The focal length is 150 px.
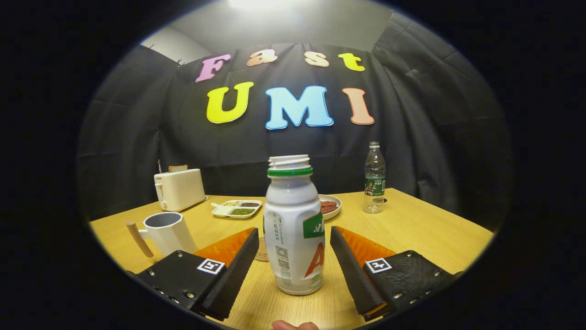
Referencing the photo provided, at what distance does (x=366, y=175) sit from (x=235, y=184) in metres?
0.58

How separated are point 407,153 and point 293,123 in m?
0.63

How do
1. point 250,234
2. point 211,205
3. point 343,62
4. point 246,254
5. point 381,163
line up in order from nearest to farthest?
point 246,254 < point 250,234 < point 381,163 < point 211,205 < point 343,62

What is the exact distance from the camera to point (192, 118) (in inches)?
25.91

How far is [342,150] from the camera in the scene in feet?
2.21

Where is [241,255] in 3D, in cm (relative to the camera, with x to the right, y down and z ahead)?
(-3.9, 7.0, 8.7)

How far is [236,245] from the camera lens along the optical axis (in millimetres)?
103

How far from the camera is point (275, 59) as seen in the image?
632 mm

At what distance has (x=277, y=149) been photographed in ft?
2.20

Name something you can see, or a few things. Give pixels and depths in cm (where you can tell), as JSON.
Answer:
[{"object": "white juice bottle", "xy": [293, 228], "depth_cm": 10.3}, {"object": "round coaster", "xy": [262, 251], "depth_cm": 21.3}, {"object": "wooden table", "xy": [412, 228], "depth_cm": 23.1}, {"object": "white cup", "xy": [168, 231]}, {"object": "white toaster", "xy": [179, 189], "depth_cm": 40.7}, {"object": "clear water bottle", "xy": [374, 178]}]

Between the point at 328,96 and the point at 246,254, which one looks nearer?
the point at 246,254

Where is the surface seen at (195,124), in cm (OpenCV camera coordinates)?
(-55.6, -29.3, 66.1)

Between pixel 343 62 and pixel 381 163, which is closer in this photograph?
pixel 381 163

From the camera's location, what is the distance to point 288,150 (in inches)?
26.44

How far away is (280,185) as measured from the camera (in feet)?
0.36

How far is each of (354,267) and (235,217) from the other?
35.7 cm

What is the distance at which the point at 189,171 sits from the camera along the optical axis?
467mm

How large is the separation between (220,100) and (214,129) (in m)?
0.19
